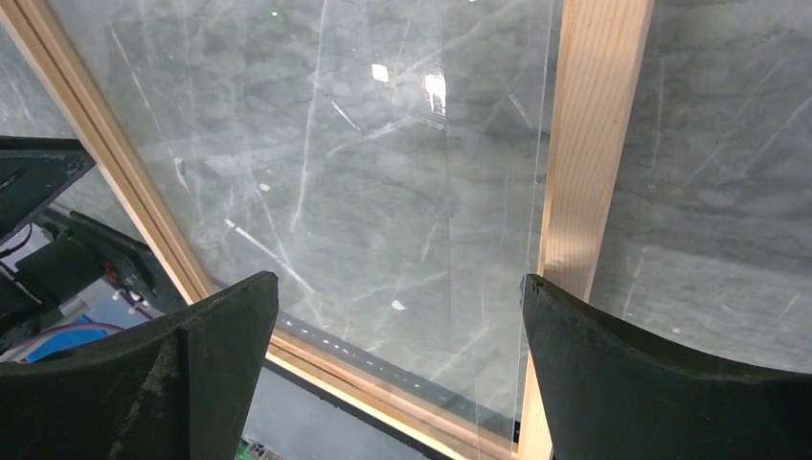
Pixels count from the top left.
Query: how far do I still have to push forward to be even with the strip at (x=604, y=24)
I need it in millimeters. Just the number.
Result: 19
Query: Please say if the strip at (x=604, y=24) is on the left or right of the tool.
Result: right
